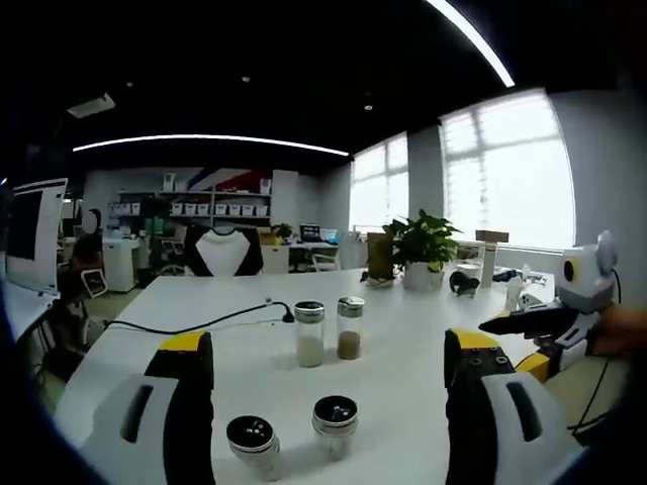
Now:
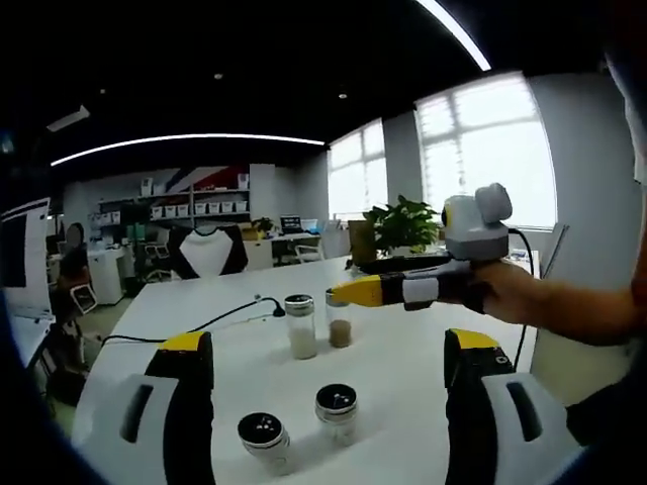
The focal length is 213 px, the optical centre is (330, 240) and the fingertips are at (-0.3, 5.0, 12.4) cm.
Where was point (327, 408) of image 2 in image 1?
[324, 420]
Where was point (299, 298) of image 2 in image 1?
[310, 305]
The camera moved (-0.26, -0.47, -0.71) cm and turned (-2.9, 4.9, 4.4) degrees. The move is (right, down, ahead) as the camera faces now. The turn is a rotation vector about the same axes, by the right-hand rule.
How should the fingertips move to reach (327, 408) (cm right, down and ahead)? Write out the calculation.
Same point in image 1: (324, 420)
Lens distortion: too large to triangulate
Depth by eye ≈ 16.0 cm
Right of the camera ≈ -0.3 cm
Down from the camera ≈ 16.4 cm
Offset = (right, down, depth) − fingertips = (-0.3, 16.4, 16.0) − (-0.3, 5.0, 12.4) = (0.0, 11.4, 3.6) cm
Would closing now pinch that exact spot? no
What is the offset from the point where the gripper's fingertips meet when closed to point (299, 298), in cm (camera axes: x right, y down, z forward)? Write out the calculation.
Same point in image 1: (310, 305)
Lens distortion: small
With the camera's turn undone = (310, 305) rotated by (2.9, -4.9, -4.4) degrees = (297, 296)
Disparity in x = 297 − 299 = -2 px, too small to triangulate
Depth by eye ≈ 38.2 cm
Right of the camera ≈ -5.6 cm
Down from the camera ≈ 10.8 cm
Offset = (right, down, depth) − fingertips = (-5.6, 10.8, 38.2) − (-0.3, 5.0, 12.4) = (-5.3, 5.8, 25.8) cm
Would closing now pinch that exact spot? no
